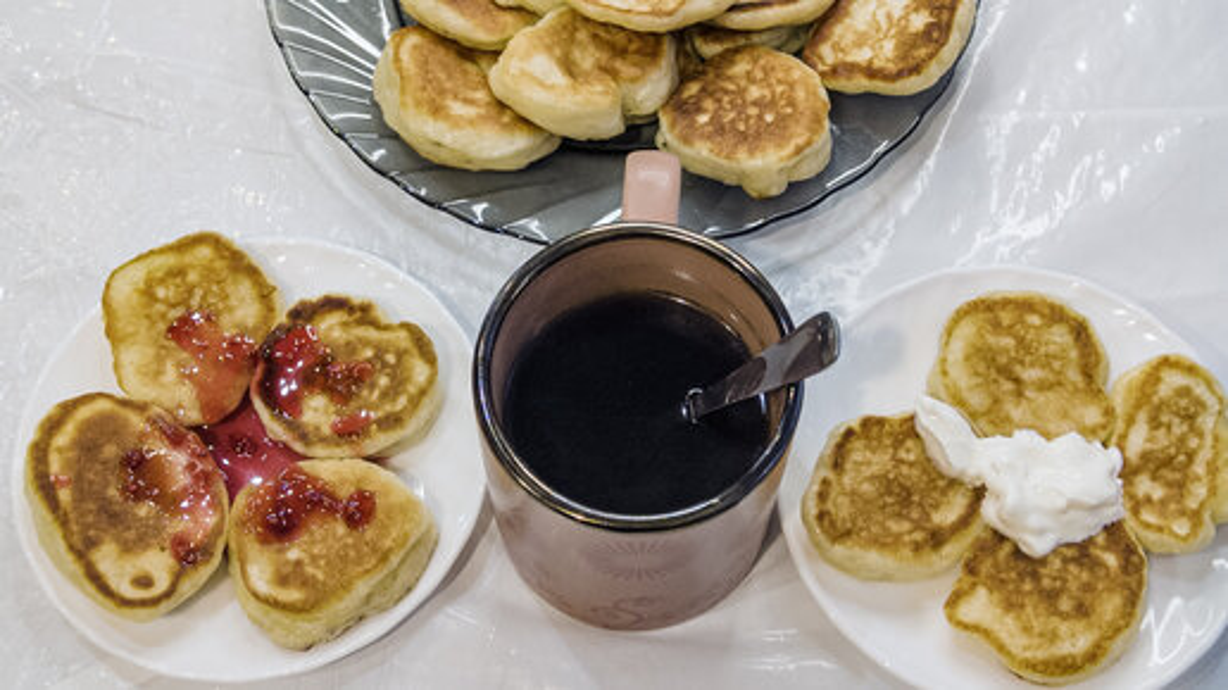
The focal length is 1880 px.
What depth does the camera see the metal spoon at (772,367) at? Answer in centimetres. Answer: 52.2 centimetres.
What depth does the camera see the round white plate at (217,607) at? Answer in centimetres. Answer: 58.3 centimetres.
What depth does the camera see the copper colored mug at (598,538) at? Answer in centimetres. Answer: 52.2 centimetres.
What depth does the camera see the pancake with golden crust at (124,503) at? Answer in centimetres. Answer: 58.1 centimetres.
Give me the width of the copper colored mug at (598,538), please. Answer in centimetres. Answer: 9.1 centimetres.
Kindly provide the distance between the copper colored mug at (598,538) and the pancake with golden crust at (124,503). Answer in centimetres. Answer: 15.8 centimetres.
